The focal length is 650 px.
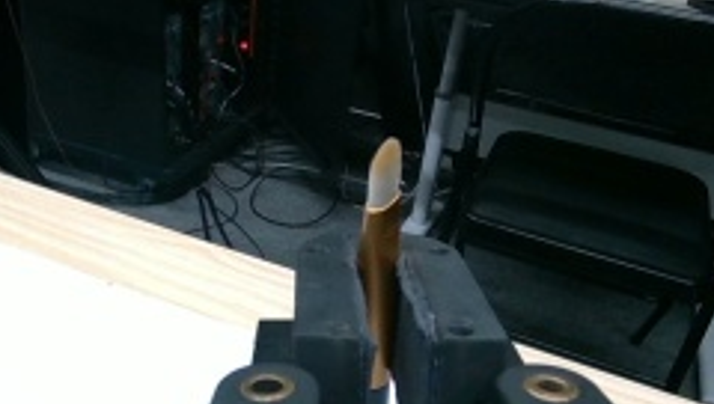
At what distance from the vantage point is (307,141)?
2172 mm

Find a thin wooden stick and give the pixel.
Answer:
[379,209]

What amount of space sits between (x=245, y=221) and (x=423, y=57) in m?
0.68

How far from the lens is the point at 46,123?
1589 millimetres

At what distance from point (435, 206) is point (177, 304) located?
1489mm

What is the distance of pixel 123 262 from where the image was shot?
0.46 metres

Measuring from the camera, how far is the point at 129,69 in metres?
1.57

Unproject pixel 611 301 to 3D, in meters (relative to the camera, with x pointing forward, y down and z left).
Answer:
(1.638, 0.251, -0.631)

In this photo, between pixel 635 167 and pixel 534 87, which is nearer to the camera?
pixel 534 87

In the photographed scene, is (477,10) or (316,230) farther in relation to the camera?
(316,230)

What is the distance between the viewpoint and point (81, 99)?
1583mm

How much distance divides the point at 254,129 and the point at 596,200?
1296 mm

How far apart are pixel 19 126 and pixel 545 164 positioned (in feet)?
4.05

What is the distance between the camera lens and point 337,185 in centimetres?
200.1

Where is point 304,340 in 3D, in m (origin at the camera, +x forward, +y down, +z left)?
(0.076, 0.016, 0.006)

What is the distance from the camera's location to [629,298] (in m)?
1.66

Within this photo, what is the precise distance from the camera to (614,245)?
40.33 inches

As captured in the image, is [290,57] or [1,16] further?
[290,57]
